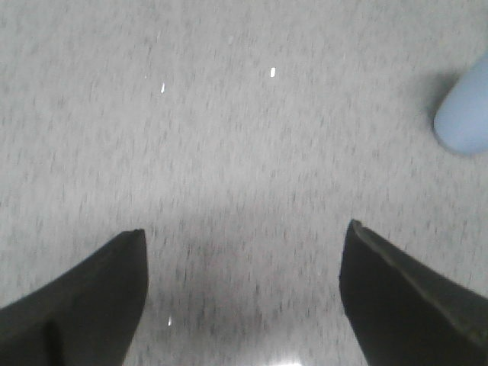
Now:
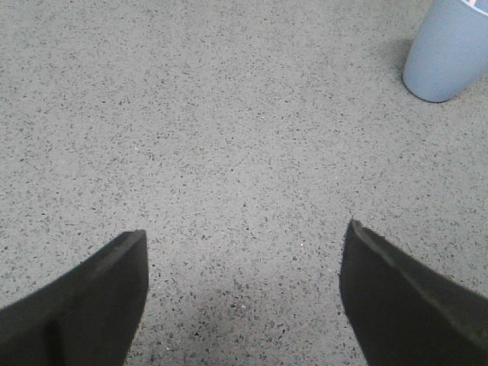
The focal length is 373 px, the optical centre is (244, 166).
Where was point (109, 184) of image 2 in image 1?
hidden
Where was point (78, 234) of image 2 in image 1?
hidden
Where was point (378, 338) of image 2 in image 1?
on the gripper
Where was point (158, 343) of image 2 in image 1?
out of view
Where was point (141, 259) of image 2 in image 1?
on the gripper
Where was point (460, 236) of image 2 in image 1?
hidden
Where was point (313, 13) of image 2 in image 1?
[336, 38]
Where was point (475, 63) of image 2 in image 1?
out of view
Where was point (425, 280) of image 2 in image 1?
on the gripper
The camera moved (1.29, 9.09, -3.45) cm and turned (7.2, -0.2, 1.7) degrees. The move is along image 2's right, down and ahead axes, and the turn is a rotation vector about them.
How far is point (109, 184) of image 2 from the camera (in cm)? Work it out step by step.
In image 1: hidden, so can't triangulate
Depth by eye ≈ 28.7 cm
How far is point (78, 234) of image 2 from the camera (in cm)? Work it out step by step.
In image 1: hidden, so can't triangulate
Depth by eye ≈ 26.4 cm
